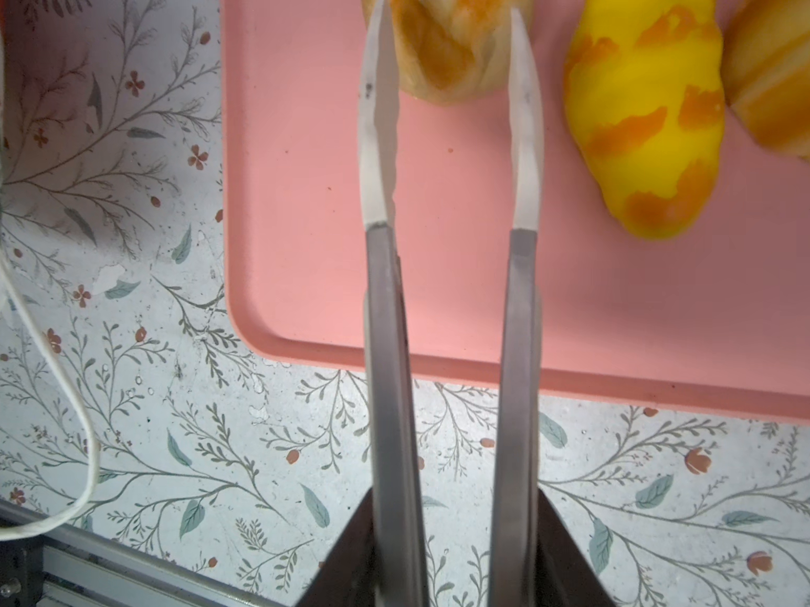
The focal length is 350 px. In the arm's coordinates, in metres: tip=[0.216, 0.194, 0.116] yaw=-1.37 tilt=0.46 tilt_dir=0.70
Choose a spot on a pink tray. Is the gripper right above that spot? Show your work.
Pink tray: pixel (794, 313)
Where the gripper would land: (453, 507)
Error right in the picture ~ 0.137 m
Error up in the picture ~ 0.042 m
Picture right, in the arm's axes = (cos(yaw), sin(yaw)) = (cos(-1.37), sin(-1.37)) = (0.199, -0.980)
Picture up, in the arm's axes = (-sin(yaw), cos(yaw)) = (0.980, 0.199)
Move = error right * picture right + error up * picture up = 0.137 * (0.199, -0.980) + 0.042 * (0.980, 0.199) = (0.068, -0.126) m
Target = tip + move = (0.216, 0.194) + (0.068, -0.126) = (0.284, 0.068) m
Distance to move = sqrt(0.068**2 + (-0.126)**2) = 0.143 m
Lined up (within 0.02 m)? 0.143 >= 0.02, so no
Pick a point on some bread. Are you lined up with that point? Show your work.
Bread: pixel (451, 35)
Where the gripper would land: (453, 507)
Error right in the picture ~ -0.014 m
Error up in the picture ~ 0.151 m
Picture right, in the arm's axes = (cos(yaw), sin(yaw)) = (cos(-1.37), sin(-1.37)) = (0.199, -0.980)
Picture up, in the arm's axes = (-sin(yaw), cos(yaw)) = (0.980, 0.199)
Move = error right * picture right + error up * picture up = -0.014 * (0.199, -0.980) + 0.151 * (0.980, 0.199) = (0.145, 0.044) m
Target = tip + move = (0.216, 0.194) + (0.145, 0.044) = (0.361, 0.238) m
Distance to move = sqrt(0.145**2 + 0.044**2) = 0.152 m
Lined up (within 0.02 m)? 0.152 >= 0.02, so no
